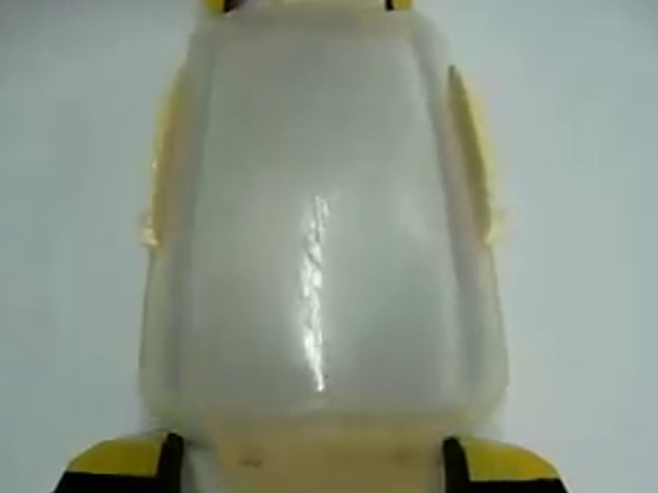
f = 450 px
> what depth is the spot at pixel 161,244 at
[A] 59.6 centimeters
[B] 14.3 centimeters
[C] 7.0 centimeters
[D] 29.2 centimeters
B
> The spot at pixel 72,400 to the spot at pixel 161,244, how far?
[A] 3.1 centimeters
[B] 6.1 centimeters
B
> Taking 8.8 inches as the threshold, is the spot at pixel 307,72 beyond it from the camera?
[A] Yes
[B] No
B
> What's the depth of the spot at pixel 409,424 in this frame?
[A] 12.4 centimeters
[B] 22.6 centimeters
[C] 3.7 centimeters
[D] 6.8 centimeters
A
